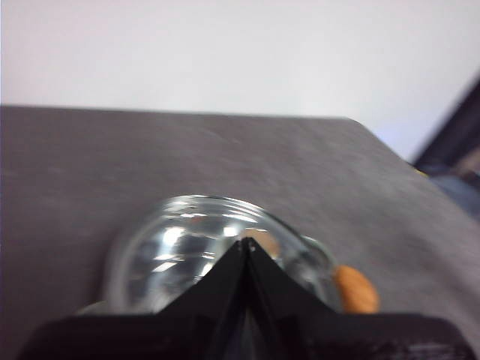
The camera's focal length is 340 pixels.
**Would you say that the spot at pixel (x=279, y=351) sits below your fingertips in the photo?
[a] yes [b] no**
a

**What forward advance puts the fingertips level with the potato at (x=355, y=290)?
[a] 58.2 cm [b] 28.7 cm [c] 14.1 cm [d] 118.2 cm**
b

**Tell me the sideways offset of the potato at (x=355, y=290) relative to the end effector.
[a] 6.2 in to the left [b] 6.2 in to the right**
b

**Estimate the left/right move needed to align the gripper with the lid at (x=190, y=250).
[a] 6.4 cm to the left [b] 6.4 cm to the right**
a

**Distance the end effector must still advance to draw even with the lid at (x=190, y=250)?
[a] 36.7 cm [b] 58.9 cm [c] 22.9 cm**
c

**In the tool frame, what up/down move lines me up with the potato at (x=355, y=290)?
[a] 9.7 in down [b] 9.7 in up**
a

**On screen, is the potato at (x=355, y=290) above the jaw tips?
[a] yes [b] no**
b

